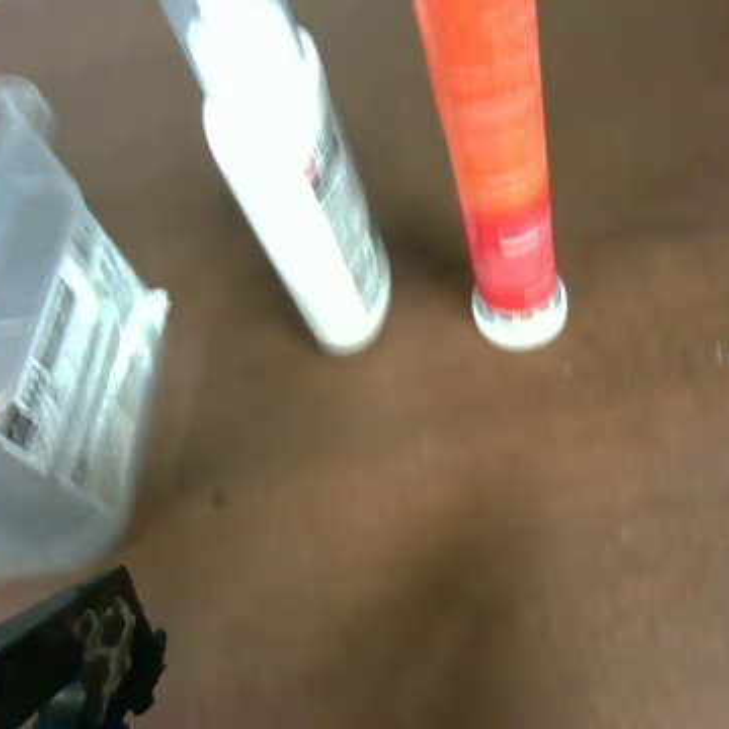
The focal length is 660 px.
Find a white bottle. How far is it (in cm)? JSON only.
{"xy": [278, 142], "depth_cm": 17.6}
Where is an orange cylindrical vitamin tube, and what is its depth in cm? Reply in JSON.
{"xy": [480, 31], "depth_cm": 14.4}
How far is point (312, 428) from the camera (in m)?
0.233
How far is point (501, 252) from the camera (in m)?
0.205
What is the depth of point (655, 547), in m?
0.191
